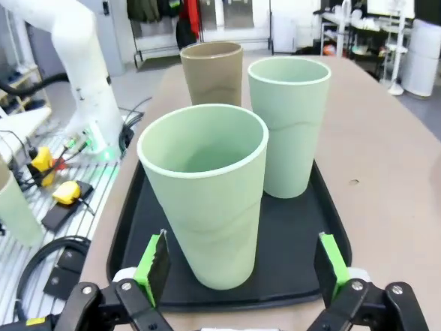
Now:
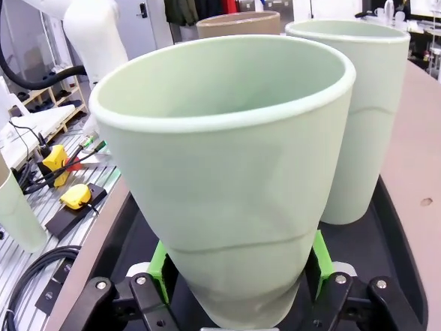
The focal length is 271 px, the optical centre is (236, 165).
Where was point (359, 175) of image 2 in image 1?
[298, 164]
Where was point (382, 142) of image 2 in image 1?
[312, 143]
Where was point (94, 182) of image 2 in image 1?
[80, 179]
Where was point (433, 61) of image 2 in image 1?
[389, 55]
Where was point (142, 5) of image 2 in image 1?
[104, 3]
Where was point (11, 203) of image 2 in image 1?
[12, 203]
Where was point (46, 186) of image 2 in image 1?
[35, 185]
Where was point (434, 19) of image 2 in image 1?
[391, 17]
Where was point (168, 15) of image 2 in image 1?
[129, 12]
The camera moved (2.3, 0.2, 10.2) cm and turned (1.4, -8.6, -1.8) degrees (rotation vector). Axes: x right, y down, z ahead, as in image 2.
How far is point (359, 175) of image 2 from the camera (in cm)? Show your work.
Same point in image 1: (298, 164)
Lens distortion: too large to triangulate
Depth by eye ≈ 18.6 cm
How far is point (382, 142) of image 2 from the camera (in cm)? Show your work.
Same point in image 1: (312, 143)
Lens distortion: too large to triangulate
Depth by eye ≈ 17.2 cm
